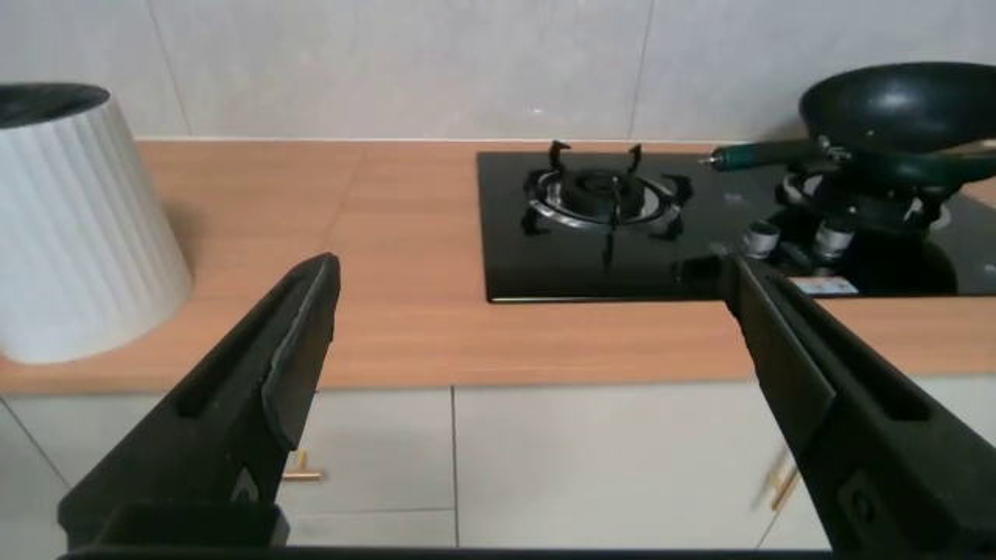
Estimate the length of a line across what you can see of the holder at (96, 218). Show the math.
True size ≈ 23.1 cm
Opposite edges: (96, 86), (96, 353)
Size in pixels = 353 - 86 = 267 px
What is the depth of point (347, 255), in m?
0.58
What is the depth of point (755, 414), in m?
0.58
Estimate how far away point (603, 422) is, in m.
0.56
